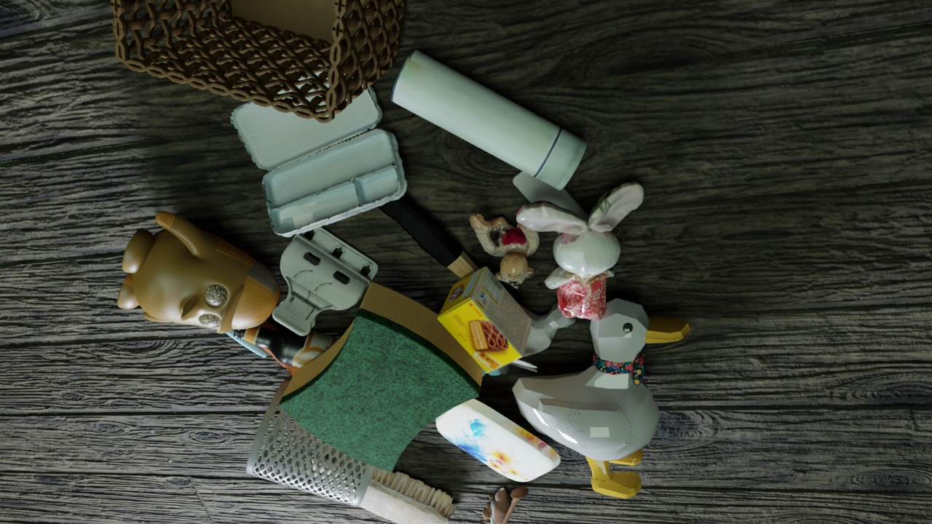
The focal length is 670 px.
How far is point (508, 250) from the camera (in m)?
0.815
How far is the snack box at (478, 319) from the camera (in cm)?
87.0
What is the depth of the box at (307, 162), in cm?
85.7
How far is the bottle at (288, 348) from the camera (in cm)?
101.4
